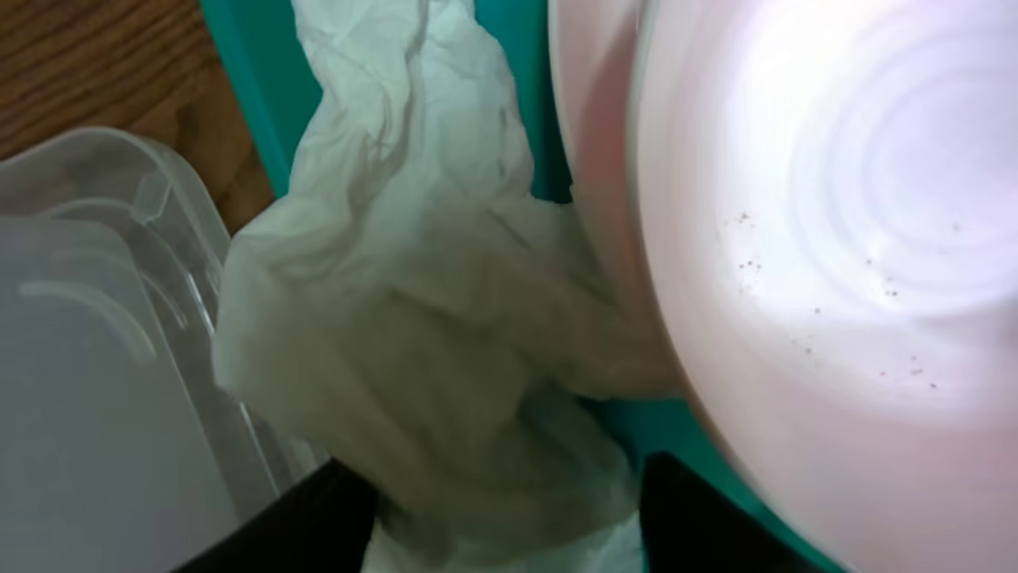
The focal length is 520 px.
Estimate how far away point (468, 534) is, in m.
0.091
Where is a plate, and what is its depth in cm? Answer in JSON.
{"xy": [827, 239], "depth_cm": 9.6}
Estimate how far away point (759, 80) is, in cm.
9.2
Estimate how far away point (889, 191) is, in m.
0.094
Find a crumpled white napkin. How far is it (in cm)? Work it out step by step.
Location: (430, 319)
Opposite edges: (223, 286), (608, 286)
Size in the image = 608 - 223 = 385 px
True size ≈ 6.7 cm
Depth = focal length * true size / size in the image = 520 * 6.7 / 385 = 9.0 cm
